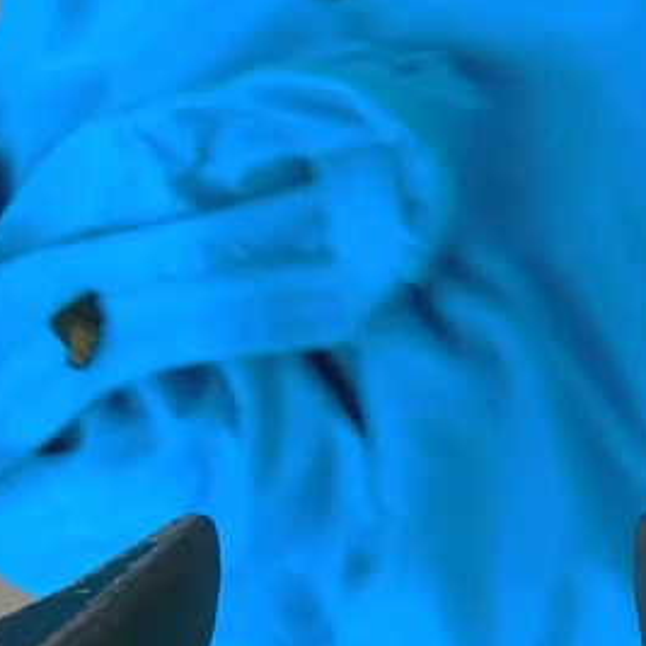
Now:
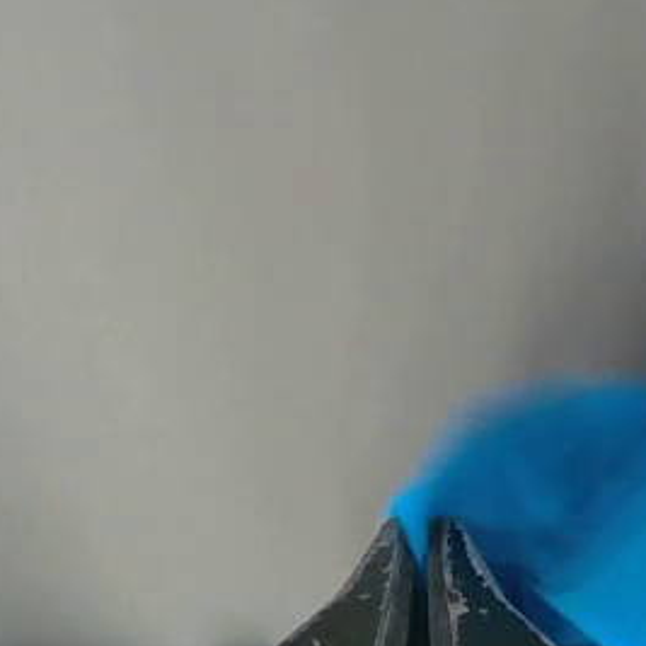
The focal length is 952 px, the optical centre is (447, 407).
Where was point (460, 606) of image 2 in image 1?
on the gripper
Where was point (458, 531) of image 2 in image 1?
on the gripper
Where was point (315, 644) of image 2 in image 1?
on the gripper
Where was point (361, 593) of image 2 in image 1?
on the gripper
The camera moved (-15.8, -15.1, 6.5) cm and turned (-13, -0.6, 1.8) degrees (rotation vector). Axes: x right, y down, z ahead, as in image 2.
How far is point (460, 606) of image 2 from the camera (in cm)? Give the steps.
In image 1: it moves with the camera, so can't triangulate
Depth ≈ 10.5 cm
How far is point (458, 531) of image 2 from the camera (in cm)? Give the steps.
In image 1: it moves with the camera, so can't triangulate
Depth ≈ 13.5 cm
